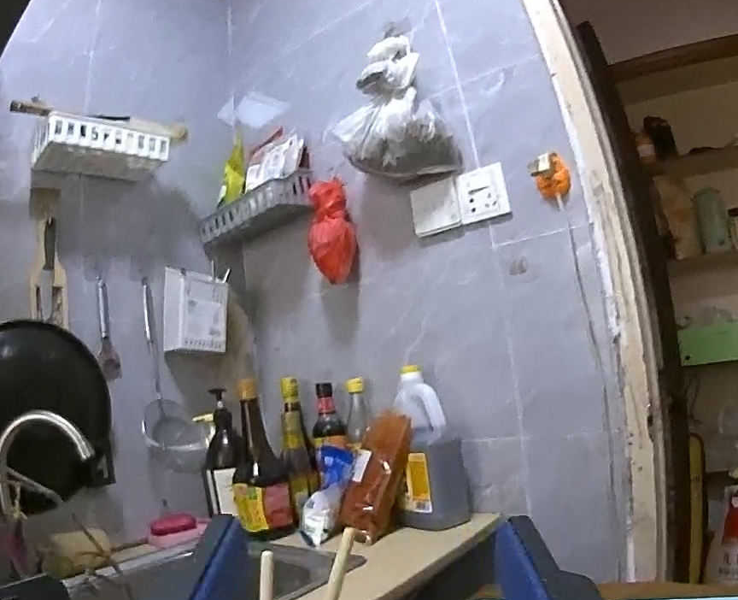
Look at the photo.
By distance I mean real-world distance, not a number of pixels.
### Please give distance of the point at (700, 502) from the point at (325, 252).
A string stretched from the point at (700, 502) to the point at (325, 252) would measure 1.445 m.

### How far is the point at (68, 278) from me, looking through this camera?
Looking through the camera, the point at (68, 278) is about 0.842 m away.

### Is the point at (215, 120) in excess of 2.6 m from the lens? (Y/N)
N.

### Which is nearer to the camera, would you say: the point at (700, 502) or the point at (315, 558)?
Comparing the point at (700, 502) with the point at (315, 558), the nearer to the camera is the point at (315, 558).

### Find the depth of the point at (80, 40).
The picture puts the point at (80, 40) at a depth of 0.933 m.

### Please determine how far apart the point at (68, 278) and the point at (215, 120) are.
The segment joining the point at (68, 278) and the point at (215, 120) has a length of 0.559 m.

